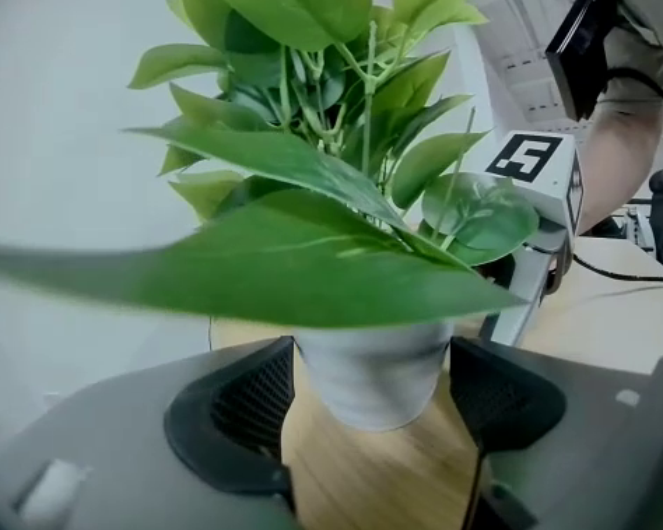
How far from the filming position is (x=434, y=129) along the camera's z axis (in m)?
1.091

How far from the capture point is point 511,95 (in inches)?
70.70

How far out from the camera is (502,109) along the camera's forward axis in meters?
1.718

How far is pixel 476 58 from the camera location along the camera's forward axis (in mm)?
898

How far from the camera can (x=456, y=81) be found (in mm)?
865

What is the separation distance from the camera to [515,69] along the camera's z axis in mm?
1466

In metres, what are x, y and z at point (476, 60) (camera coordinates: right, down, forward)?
(1.022, -1.531, 0.901)

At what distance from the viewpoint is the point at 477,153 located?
3.188 feet

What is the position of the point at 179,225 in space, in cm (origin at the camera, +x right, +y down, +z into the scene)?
(-46.6, -10.7, 58.6)

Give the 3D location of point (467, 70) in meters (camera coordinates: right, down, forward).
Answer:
(0.846, -1.277, 0.849)

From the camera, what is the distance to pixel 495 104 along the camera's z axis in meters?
1.584

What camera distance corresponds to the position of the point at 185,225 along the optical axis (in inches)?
23.40
